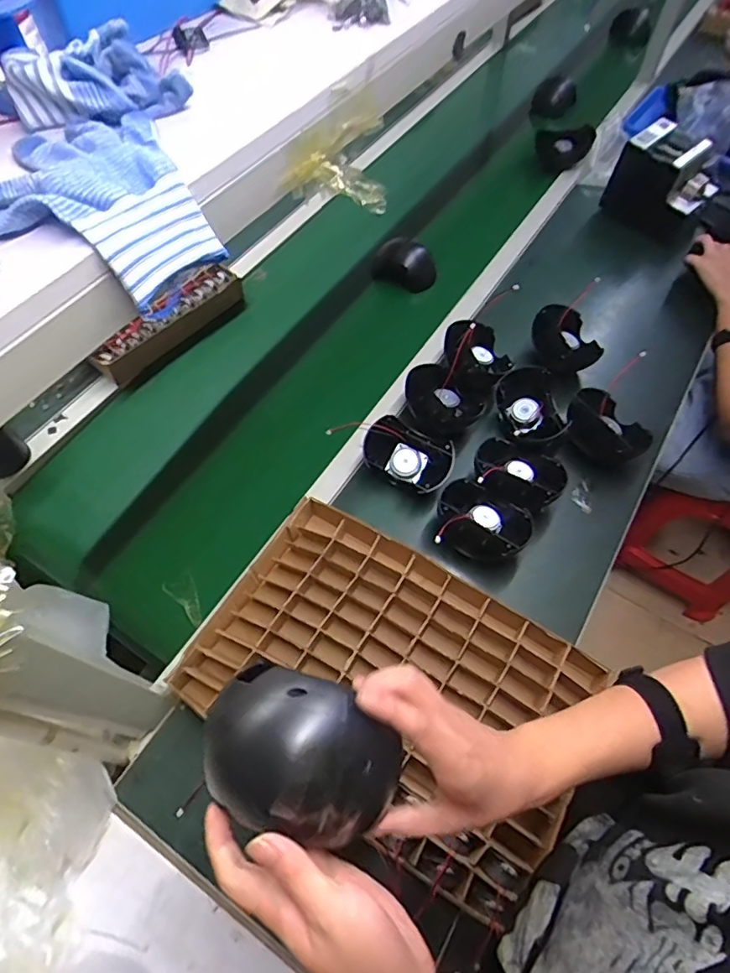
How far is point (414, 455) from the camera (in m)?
0.77
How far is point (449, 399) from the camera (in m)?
0.81
